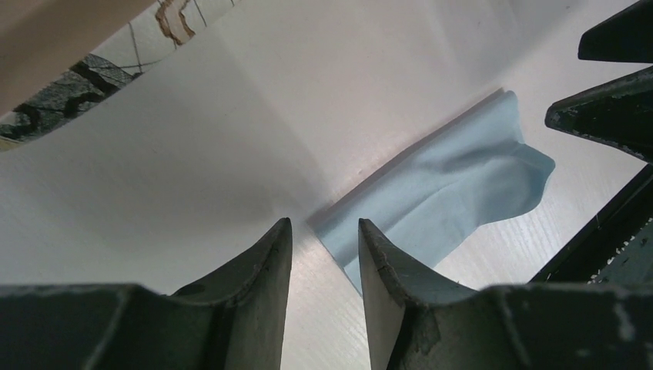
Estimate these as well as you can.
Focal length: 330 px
How far is the light-blue cloth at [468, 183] laterally from where the fingertips are? No need to be exact. Tell me briefly.
8 cm to the right, more or less.

remaining end effector advance to the light-blue cloth? No need to be exact. Tell me briefly.
I'd say 4 cm.

